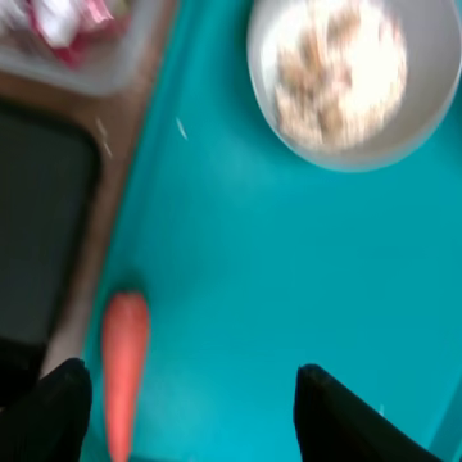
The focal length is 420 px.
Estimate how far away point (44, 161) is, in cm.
26.7
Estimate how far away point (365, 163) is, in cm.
24.9
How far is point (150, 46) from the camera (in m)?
0.258
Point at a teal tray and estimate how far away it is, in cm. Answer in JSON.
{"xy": [367, 273], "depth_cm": 30.0}
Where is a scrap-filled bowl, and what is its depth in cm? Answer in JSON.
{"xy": [353, 113], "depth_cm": 26.1}
